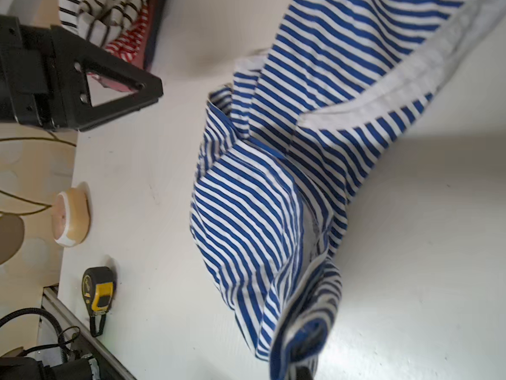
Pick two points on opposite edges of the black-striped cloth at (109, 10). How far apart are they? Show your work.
Actual span: about 12.2 cm
Edges: (59, 10), (141, 10)
Apparent span = 141 - 59 = 82 px
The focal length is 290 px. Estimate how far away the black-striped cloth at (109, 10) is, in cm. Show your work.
Depth = focal length * actual span / apparent span = 290 * 12.2 / 82 = 43.1 cm
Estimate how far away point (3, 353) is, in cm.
67.9
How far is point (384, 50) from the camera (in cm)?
24.3
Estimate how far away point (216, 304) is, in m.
0.349
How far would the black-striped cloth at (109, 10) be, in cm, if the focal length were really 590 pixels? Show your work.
Depth = focal length * actual span / apparent span = 590 * 12.2 / 82 = 87.8 cm
